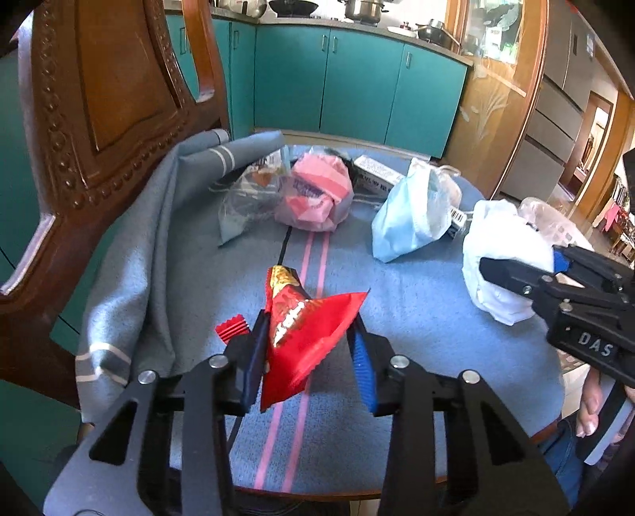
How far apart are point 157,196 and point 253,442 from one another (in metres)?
0.174

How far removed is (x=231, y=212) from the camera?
0.642 ft

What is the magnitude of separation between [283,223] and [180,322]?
12.8cm

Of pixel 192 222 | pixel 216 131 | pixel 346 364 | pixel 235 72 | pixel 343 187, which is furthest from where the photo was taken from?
pixel 235 72

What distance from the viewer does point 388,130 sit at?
1.365 m

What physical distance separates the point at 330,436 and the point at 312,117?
62.30 inches

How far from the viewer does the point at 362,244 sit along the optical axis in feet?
0.712

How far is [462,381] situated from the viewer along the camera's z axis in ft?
0.199

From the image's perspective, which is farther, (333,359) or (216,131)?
(216,131)

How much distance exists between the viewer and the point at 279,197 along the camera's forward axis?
0.190 meters

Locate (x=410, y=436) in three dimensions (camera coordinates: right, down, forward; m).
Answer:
(0.026, 0.046, 0.045)

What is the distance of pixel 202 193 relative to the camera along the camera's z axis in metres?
0.232

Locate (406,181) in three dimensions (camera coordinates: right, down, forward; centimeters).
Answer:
(8.1, -6.0, 18.3)

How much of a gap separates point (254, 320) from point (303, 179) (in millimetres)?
116

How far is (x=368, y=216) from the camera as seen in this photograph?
0.805ft

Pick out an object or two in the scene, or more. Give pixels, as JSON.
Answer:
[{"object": "wood-framed glass door", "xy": [492, 106]}]

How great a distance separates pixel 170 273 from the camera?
7.05 inches
